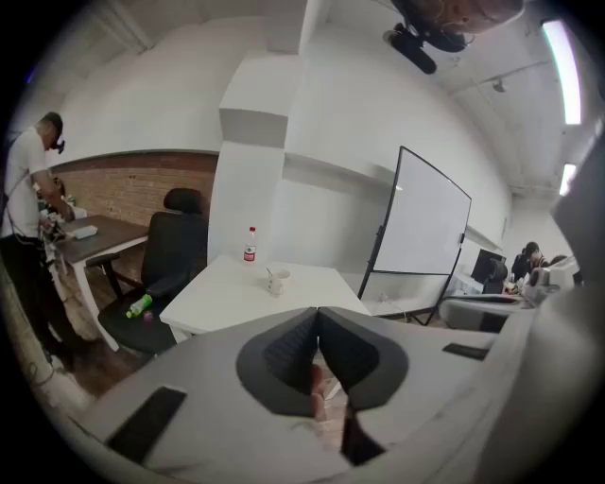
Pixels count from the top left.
Along the camera's viewing axis, the red label at (250,244) is 772mm out.
In camera coordinates, the white table at (227,293) has a depth of 547mm.
Looking at the surface at (350,133) and the surface at (266,144), what sits nearer the lens is the surface at (266,144).
Measured in 3D, the distance from the red label at (250,244) to the white table at (227,293) is 306mm.
Along the camera's viewing axis, the stand at (423,227) is 926mm out.
Judging by eye, the surface at (335,194) is 1087mm from the camera.
